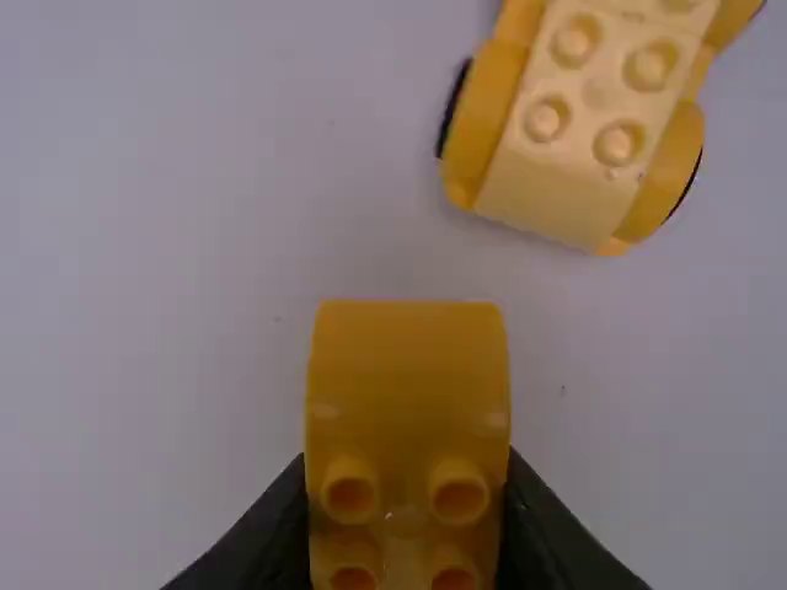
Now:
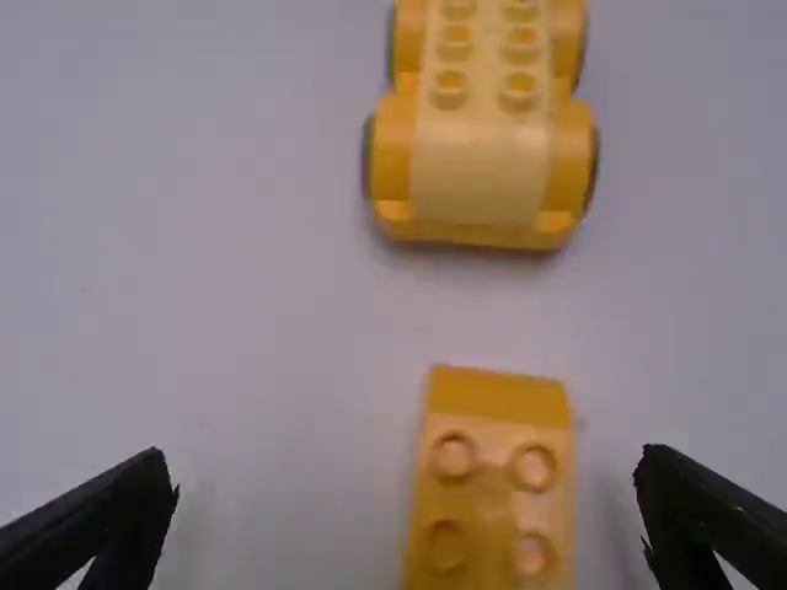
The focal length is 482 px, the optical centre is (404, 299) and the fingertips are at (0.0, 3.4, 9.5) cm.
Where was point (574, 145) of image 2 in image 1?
[669, 176]
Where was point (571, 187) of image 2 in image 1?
[647, 220]
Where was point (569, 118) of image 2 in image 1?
[677, 139]
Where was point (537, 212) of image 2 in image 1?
[605, 237]
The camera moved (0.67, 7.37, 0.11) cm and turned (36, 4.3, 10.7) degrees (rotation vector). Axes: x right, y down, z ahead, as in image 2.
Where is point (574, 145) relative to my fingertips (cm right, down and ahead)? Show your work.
In image 1: (669, 176)
Lens distortion: small
Corrected for the turn = (669, 176) rotated by (-36, -4.3, -10.7) degrees = (628, 443)
Disparity in y = 443 - 145 = 298 px
Pixels from centre = 443 - 299 = 144 px
Depth = (focal length * move down - pixels from centre * move ahead) / disparity = (482 * 7.37 - 144 * 0.11) / 298 = (3552.34 - 15.84) / 298 = 3536.5 / 298 = 11.9 cm
Right of the camera = (x - centre x) * depth / focal length = (574 - 404) * 11.9 / 482 = 4.2 cm
Down from the camera = (y - centre y) * depth / focal length = (145 - 299) * 11.9 / 482 = -3.8 cm
From the fingertips = (right, down, depth) - fingertips = (4.2, -3.8, 11.9) - (0.0, 3.4, 9.5) = (4.2, -7.2, 2.4) cm
Between the fingers? no
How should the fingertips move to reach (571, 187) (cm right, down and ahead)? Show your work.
In image 1: (647, 220)
Lens distortion: small
Corrected for the turn = (647, 220) rotated by (-36, -4.3, -10.7) degrees = (628, 491)
Disparity in y = 491 - 187 = 304 px
Pixels from centre = 491 - 299 = 192 px
Depth = (focal length * move down - pixels from centre * move ahead) / disparity = (482 * 7.37 - 192 * 0.11) / 304 = (3552.34 - 21.12) / 304 = 3531.22 / 304 = 11.6 cm
Right of the camera = (x - centre x) * depth / focal length = (571 - 404) * 11.6 / 482 = 4.0 cm
Down from the camera = (y - centre y) * depth / focal length = (187 - 299) * 11.6 / 482 = -2.7 cm
From the fingertips = (right, down, depth) - fingertips = (4.0, -2.7, 11.6) - (0.0, 3.4, 9.5) = (4.0, -6.1, 2.1) cm
Between the fingers? no
